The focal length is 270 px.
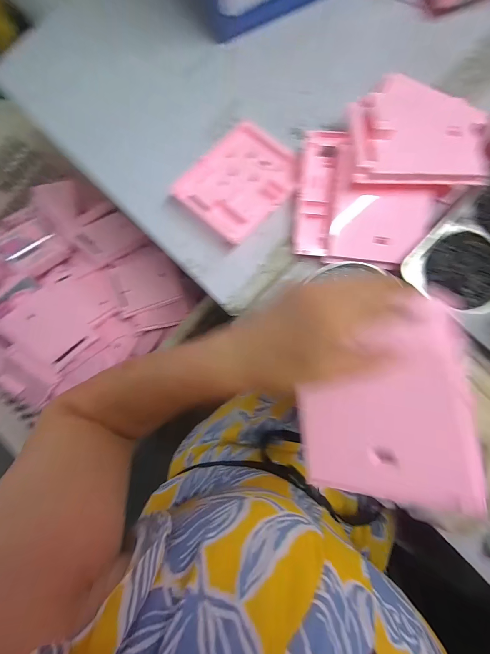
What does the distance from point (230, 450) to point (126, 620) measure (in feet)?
0.990

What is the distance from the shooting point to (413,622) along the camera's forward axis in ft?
0.693

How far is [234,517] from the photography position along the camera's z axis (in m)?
0.219

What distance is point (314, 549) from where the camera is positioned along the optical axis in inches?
8.58

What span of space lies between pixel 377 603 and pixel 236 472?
0.194 m

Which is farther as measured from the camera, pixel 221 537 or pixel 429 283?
pixel 429 283

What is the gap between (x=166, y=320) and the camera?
733mm

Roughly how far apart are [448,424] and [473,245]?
0.879 ft

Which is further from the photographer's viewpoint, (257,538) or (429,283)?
(429,283)

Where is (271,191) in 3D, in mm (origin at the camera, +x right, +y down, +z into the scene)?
(36, -186, 378)

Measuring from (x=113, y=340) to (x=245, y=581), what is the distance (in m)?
0.646

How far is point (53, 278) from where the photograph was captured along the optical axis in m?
0.702

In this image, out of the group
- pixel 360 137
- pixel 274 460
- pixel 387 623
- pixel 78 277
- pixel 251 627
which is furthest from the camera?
pixel 78 277

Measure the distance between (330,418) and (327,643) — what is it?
0.443 ft

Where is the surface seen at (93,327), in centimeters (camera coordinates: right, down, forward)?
(-37.2, 0.2, 67.6)

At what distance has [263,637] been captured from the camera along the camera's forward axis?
15.5 centimetres

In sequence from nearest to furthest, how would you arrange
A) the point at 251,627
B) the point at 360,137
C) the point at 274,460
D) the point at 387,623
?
the point at 251,627, the point at 387,623, the point at 360,137, the point at 274,460

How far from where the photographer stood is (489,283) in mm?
338

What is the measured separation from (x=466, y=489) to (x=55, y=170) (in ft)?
4.370

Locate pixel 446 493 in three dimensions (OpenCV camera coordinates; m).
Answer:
(0.145, 0.120, 0.198)

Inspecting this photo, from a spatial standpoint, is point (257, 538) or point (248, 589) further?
point (257, 538)

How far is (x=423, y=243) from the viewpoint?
340mm

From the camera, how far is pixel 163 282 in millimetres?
726
